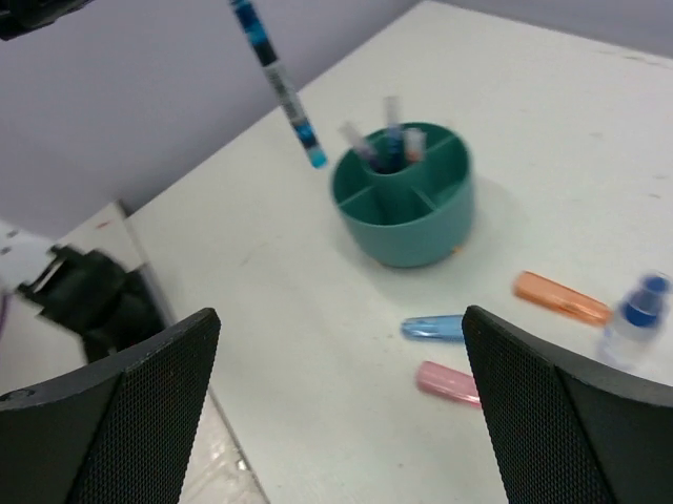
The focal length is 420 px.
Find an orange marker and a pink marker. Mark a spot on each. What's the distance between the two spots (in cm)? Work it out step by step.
Orange marker: at (561, 297), depth ≈ 38.5 cm
Pink marker: at (449, 381), depth ≈ 37.3 cm
Difference across the image ≈ 13.1 cm
Depth difference = 38.5 - 37.3 = 1.2 cm
Distance = √(difference across the image² + depth difference²) = √(13.1² + 1.2²) = 13.2 cm
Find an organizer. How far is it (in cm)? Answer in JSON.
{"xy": [410, 236], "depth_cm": 39.8}
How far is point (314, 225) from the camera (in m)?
0.55
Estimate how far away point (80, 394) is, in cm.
7.3
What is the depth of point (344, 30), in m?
0.79
